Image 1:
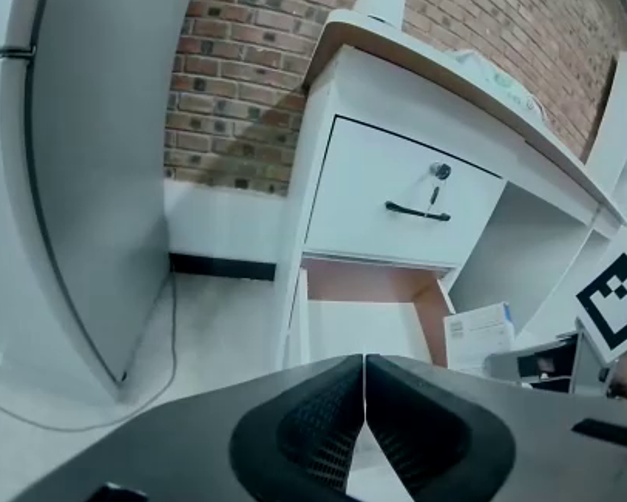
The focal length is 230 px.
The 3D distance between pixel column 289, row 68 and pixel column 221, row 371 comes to 97.2 cm.
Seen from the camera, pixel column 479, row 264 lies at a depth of 91.5 cm.
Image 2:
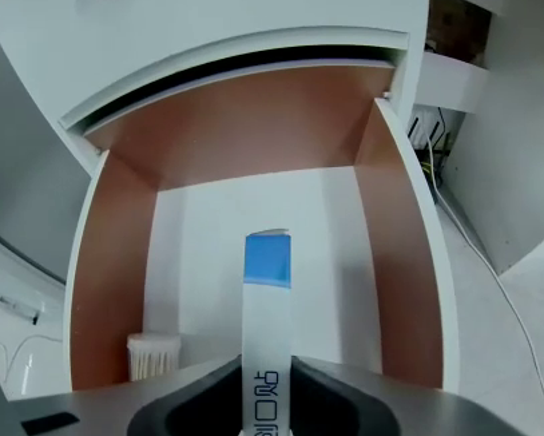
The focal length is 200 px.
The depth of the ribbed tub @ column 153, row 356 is 13.0 cm.
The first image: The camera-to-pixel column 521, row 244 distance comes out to 70.5 cm.
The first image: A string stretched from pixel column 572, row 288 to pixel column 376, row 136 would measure 118.5 cm.
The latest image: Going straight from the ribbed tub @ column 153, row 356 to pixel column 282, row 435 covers 12.6 cm.
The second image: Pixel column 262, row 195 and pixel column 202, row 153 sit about 7.8 cm from each other.
